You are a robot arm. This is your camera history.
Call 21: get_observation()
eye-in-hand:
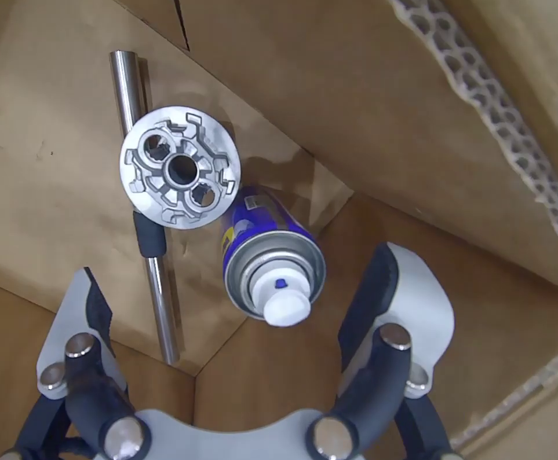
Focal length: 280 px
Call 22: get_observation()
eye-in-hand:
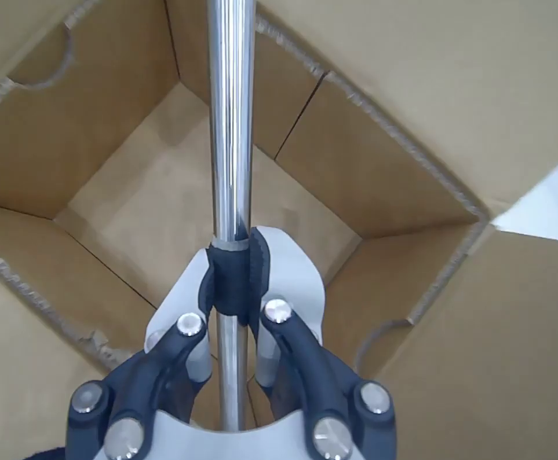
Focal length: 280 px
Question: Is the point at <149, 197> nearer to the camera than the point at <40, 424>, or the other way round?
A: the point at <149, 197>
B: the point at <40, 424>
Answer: B

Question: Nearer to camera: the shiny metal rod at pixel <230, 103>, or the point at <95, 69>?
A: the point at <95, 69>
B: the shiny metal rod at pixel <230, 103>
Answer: B

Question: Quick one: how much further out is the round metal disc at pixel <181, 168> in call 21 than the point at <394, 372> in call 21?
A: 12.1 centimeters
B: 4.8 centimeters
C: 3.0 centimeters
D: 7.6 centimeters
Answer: D

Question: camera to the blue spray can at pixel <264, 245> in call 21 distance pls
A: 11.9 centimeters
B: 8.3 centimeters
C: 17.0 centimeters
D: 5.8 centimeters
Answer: A

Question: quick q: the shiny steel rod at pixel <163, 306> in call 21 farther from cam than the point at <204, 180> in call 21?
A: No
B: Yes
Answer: B

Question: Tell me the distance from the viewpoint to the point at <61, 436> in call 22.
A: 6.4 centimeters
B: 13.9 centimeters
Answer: B

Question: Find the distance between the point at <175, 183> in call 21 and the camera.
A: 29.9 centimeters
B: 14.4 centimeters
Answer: B

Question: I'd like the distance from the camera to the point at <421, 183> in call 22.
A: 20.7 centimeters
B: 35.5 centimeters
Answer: A

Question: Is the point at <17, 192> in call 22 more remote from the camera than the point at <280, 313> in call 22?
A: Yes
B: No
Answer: A

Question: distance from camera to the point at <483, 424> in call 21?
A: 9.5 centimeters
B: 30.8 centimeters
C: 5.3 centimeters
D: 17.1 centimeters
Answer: A

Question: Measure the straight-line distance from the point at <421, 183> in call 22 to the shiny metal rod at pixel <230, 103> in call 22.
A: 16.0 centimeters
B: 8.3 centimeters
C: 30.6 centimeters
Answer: A

